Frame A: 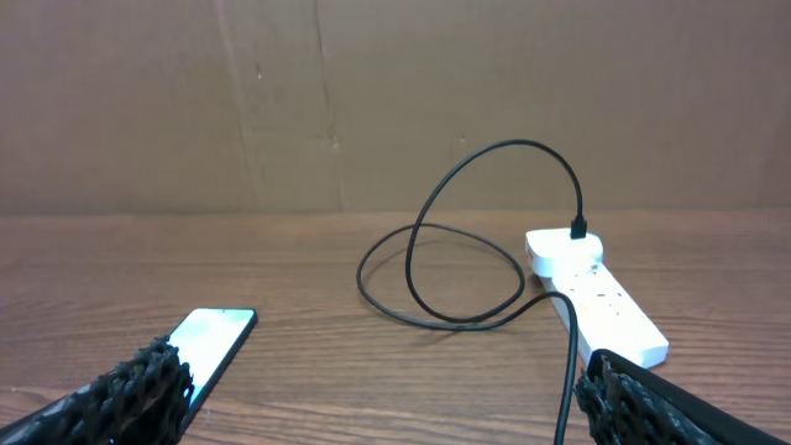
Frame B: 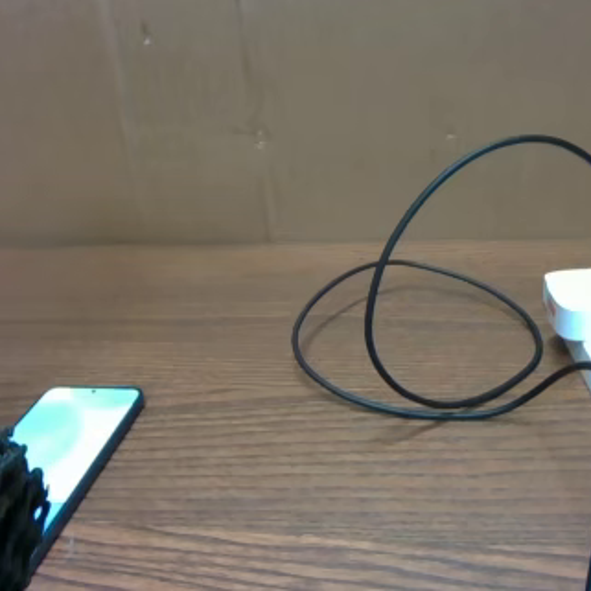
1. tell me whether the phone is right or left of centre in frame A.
left
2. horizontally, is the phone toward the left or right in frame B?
left
